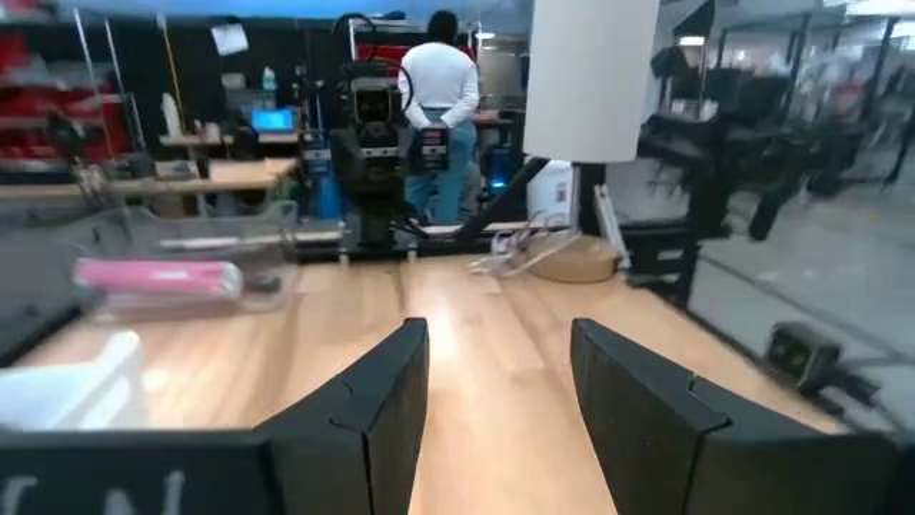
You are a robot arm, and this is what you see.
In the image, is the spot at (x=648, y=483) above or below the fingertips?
below
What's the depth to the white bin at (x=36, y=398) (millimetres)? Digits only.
349
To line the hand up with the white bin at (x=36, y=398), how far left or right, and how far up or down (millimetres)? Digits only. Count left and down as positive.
[334, 161]
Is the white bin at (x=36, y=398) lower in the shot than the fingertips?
yes
